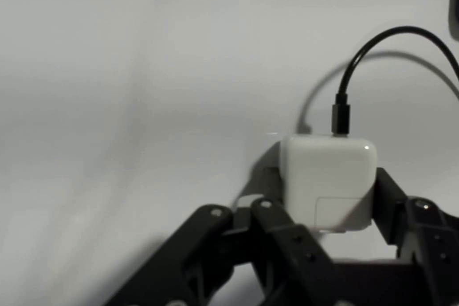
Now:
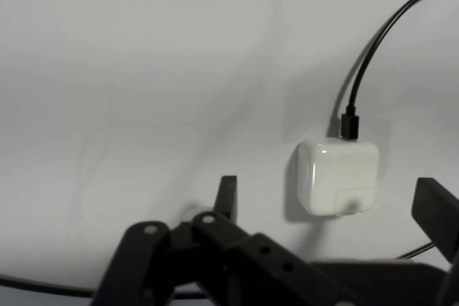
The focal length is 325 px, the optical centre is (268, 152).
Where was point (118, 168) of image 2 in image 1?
out of view
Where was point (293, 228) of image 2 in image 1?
out of view
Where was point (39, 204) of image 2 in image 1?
out of view
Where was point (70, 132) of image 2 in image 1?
out of view
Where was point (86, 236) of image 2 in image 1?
out of view
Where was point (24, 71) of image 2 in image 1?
out of view
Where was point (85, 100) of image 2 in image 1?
out of view
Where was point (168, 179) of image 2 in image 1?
out of view
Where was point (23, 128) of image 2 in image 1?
out of view
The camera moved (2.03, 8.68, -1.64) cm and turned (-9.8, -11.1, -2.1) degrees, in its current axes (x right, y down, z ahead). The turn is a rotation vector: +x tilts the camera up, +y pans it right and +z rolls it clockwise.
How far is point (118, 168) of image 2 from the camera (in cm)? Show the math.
In image 1: out of view, so can't triangulate
Depth by eye ≈ 19.5 cm
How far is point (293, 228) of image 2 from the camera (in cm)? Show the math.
In image 1: out of view, so can't triangulate
Depth by eye ≈ 23.0 cm
